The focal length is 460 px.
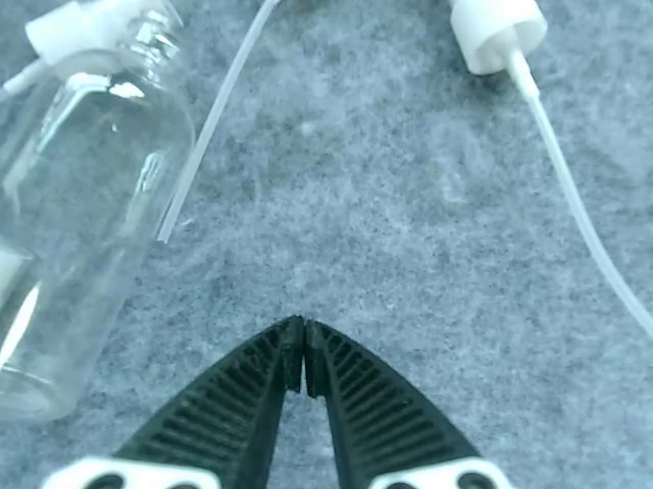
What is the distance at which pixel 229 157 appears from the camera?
0.466 ft

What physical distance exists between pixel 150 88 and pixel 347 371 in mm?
109

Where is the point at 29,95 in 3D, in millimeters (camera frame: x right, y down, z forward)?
(-101, -49, 150)

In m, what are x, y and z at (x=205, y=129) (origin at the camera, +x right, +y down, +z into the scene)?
(-0.041, -0.036, 0.143)

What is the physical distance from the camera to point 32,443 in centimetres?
13.3

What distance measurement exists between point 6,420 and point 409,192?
5.37 inches

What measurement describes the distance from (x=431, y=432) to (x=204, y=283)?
0.264ft

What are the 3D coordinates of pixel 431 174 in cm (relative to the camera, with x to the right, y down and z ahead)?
(2.8, -2.1, 13.8)

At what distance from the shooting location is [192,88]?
0.146 meters

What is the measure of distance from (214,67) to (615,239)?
0.131 meters

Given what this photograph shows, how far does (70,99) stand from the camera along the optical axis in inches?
5.78

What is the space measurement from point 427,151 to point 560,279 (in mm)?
53

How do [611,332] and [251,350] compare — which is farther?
[611,332]

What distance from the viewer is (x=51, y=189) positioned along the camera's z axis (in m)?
0.142

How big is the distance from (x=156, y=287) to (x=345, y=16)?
0.338 feet

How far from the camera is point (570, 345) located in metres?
0.129

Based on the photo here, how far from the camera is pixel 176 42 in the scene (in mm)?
149

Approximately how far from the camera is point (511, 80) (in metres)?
0.141

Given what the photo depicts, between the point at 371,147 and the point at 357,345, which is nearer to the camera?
the point at 357,345

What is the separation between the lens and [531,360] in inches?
5.08
